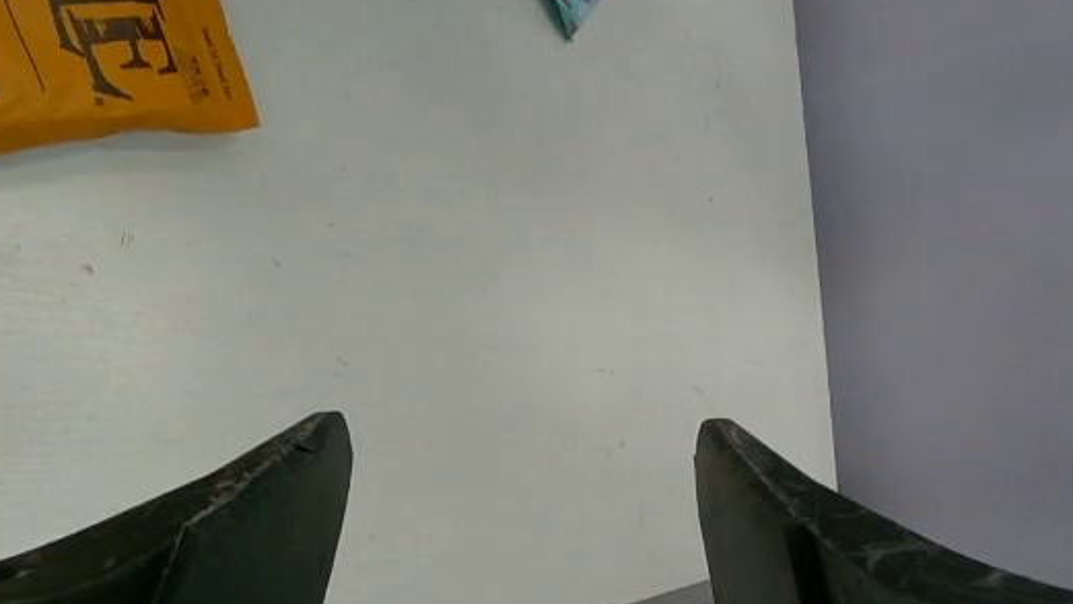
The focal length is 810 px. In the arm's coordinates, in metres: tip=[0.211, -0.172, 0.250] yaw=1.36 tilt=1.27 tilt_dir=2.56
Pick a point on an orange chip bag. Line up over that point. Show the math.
Orange chip bag: pixel (62, 7)
Going straight down, the gripper lands at: (64, 473)
Error right in the image ≈ -0.034 m
Error up in the image ≈ 0.162 m
Image right, in the arm's axes = (cos(yaw), sin(yaw)) = (cos(1.36), sin(1.36)) = (0.209, 0.978)
Image up, in the arm's axes = (-sin(yaw), cos(yaw)) = (-0.978, 0.209)
Move = error right * image right + error up * image up = -0.034 * (0.209, 0.978) + 0.162 * (-0.978, 0.209) = (-0.166, 0.001) m
Target = tip + move = (0.211, -0.172) + (-0.166, 0.001) = (0.045, -0.171) m
Length of the move = sqrt((-0.166)^2 + 0.001^2) = 0.166 m
Lined up before moving (within 0.02 m)? 0.166 >= 0.02, so no
